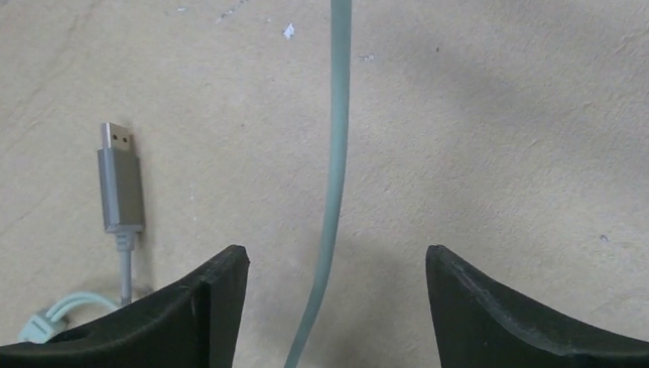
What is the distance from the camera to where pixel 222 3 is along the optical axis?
0.20 m

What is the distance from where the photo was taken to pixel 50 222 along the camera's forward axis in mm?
207

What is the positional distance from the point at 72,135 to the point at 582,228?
22.6 cm

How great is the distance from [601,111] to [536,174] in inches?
1.37

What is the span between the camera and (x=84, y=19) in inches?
8.58

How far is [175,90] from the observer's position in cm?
20.3

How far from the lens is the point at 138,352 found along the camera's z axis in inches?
2.74

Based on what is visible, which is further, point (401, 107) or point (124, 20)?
point (124, 20)

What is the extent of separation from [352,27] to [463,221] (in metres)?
0.09

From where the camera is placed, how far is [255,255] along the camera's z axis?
186 millimetres

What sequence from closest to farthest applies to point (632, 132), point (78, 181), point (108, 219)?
point (632, 132) → point (108, 219) → point (78, 181)

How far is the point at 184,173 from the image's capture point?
0.20 meters

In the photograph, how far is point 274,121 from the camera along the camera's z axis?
192 millimetres

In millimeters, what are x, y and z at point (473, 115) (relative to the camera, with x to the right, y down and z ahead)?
(60, -27, 176)

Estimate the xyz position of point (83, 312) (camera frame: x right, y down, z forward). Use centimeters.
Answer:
(-11.0, 5.8, 19.8)

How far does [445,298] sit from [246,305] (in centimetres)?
9.4

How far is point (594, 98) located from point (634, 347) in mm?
133

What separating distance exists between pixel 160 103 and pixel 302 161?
0.07 m

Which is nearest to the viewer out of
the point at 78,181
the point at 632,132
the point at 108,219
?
the point at 632,132

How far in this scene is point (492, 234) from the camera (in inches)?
6.62

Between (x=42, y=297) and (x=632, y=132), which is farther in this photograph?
(x=42, y=297)

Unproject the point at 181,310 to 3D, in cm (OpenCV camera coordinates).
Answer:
(-2.9, 2.6, 9.0)

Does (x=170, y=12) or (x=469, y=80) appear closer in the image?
(x=469, y=80)
